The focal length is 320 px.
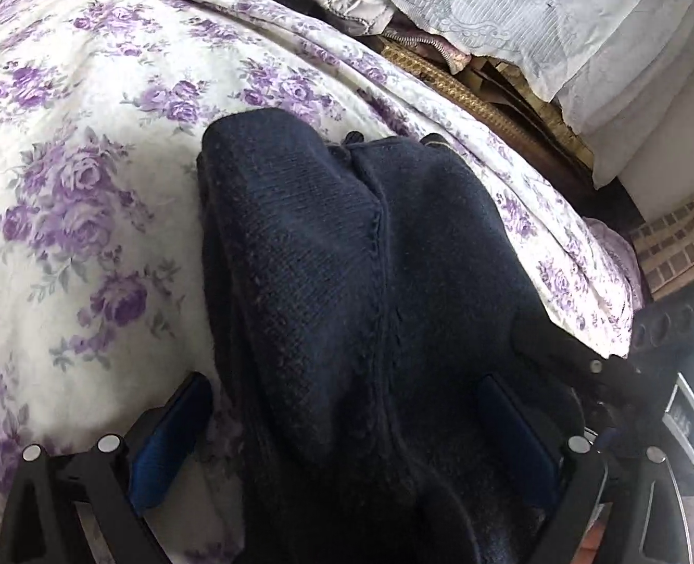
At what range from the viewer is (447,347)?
11.6 centimetres

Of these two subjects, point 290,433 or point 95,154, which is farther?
point 95,154

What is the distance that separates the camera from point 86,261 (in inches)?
3.38

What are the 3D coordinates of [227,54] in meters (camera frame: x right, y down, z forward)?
(-0.084, -0.162, 0.174)

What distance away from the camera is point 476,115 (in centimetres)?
46.7

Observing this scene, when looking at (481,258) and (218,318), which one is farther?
(481,258)

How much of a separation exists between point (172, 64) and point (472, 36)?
1.373 ft

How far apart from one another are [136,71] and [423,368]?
0.22 metres

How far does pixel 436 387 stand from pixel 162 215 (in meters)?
0.13

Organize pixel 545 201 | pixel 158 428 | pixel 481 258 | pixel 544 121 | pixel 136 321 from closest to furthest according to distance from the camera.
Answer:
pixel 158 428 < pixel 136 321 < pixel 481 258 < pixel 545 201 < pixel 544 121

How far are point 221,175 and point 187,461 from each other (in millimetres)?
93

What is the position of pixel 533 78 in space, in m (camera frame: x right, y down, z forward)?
(0.302, -0.330, 0.374)

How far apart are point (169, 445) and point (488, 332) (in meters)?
0.12

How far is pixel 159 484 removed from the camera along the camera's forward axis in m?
0.06

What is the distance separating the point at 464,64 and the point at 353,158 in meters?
0.46

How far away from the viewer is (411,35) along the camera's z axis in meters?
0.36

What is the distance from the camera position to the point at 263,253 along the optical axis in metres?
0.09

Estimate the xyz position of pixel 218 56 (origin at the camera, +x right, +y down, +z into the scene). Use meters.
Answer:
(-0.089, -0.158, 0.170)

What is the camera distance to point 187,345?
3.95 inches

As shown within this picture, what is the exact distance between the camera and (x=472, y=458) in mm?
94

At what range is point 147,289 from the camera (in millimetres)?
99

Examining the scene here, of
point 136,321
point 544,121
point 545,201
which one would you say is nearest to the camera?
point 136,321
